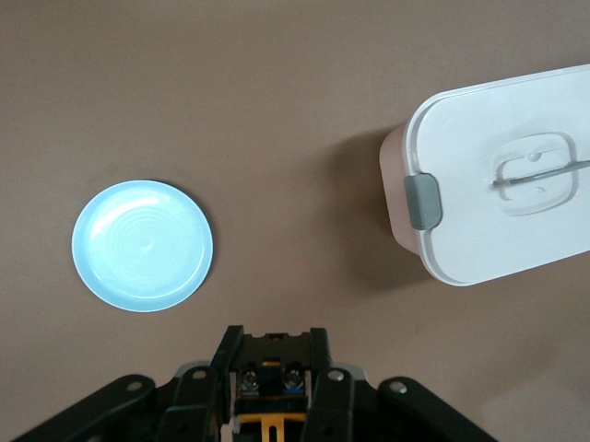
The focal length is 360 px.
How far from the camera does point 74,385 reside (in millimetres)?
512

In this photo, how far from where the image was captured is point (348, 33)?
52.9cm

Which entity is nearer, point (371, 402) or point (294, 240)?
point (371, 402)

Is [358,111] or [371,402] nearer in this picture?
[371,402]

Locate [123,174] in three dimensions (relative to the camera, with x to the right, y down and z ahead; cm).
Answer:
(-24.2, -7.0, 49.4)

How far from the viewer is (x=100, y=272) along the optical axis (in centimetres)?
49.7

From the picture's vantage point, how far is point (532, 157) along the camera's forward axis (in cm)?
43.8

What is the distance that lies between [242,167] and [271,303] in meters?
0.212

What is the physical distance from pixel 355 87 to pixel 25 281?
0.545 m

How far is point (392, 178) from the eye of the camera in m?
0.500

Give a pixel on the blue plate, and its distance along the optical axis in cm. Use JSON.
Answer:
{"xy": [142, 244], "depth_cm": 50.5}

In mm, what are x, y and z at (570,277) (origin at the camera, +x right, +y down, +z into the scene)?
(504, 98, 656)

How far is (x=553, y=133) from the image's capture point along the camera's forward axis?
441mm

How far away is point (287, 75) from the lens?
52.0cm

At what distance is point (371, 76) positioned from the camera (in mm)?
544

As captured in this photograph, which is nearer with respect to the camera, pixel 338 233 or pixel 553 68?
pixel 338 233

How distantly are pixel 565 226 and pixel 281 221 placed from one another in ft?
1.249

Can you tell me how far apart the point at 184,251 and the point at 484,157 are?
1.358ft
